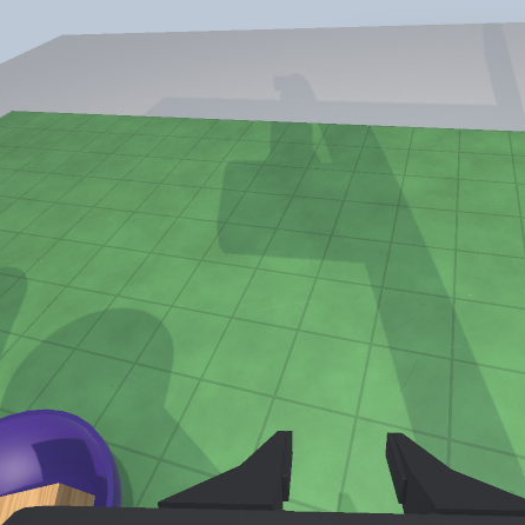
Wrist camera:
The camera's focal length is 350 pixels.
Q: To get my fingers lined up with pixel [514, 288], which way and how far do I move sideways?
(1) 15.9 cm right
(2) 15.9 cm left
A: (1)
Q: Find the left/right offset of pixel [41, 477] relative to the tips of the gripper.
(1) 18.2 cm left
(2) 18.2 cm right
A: (1)
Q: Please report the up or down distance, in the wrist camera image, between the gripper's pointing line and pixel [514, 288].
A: 1.5 cm up
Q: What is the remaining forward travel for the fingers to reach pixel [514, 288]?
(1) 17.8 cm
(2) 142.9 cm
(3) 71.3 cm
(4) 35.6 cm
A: (1)
